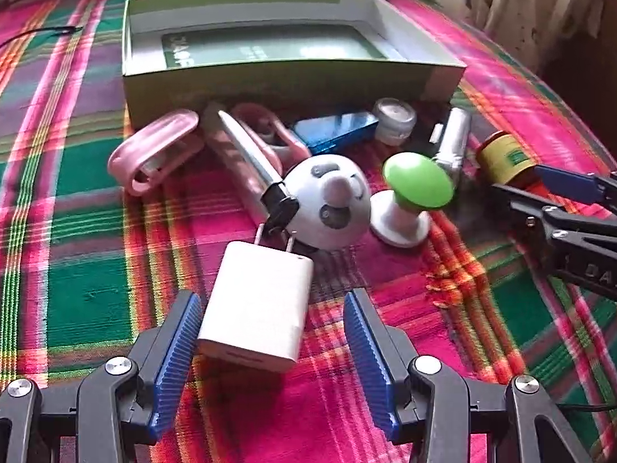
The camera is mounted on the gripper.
To grasp the white rectangular plastic wall charger at x=254, y=317, the gripper must open about 0.030 m.
Seen from the camera, the white rectangular plastic wall charger at x=254, y=317 lies at a depth of 0.103 m.
